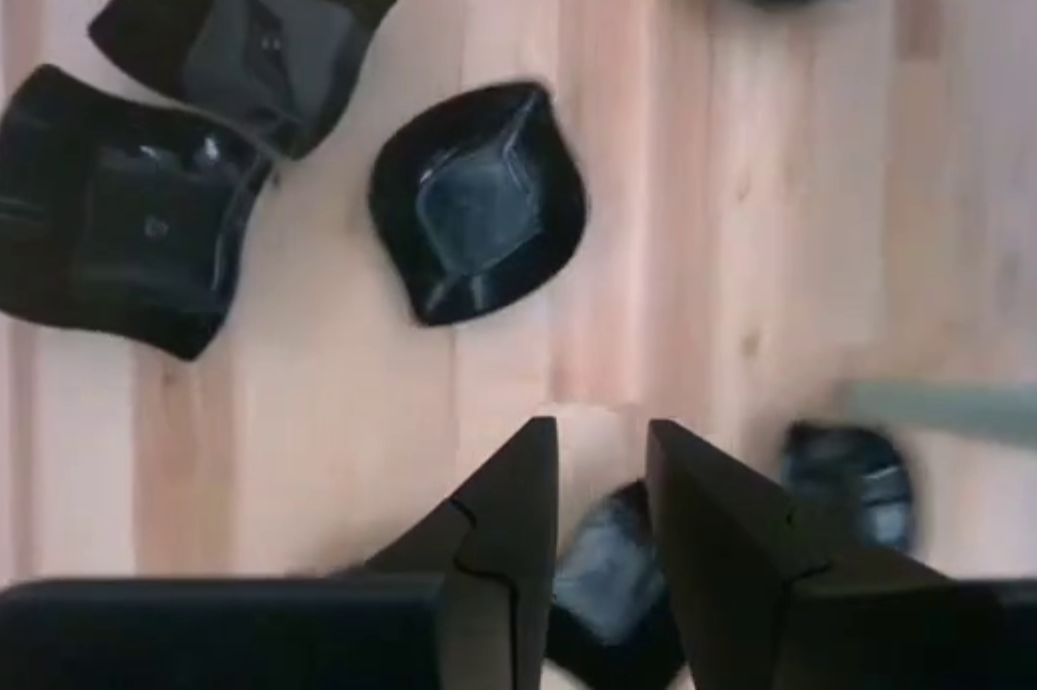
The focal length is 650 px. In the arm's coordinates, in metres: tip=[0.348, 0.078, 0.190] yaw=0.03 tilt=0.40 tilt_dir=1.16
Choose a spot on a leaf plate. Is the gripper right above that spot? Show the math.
Leaf plate: pixel (481, 199)
Spot straight below the gripper: (487, 377)
Offset right in the picture ≈ -0.006 m
Offset up in the picture ≈ 0.076 m
Picture right, in the arm's axes = (cos(yaw), sin(yaw)) = (cos(0.03), sin(0.03)) = (1.000, 0.030)
Picture up, in the arm's axes = (-sin(yaw), cos(yaw)) = (-0.030, 1.000)
Move = offset right * picture right + offset up * picture up = -0.006 * (1.000, 0.030) + 0.076 * (-0.030, 1.000) = (-0.008, 0.076) m
Target = tip + move = (0.348, 0.078) + (-0.008, 0.076) = (0.340, 0.154) m
Distance to move = sqrt((-0.008)^2 + 0.076^2) = 0.076 m
Lined up (within 0.02 m)? 0.076 >= 0.02, so no
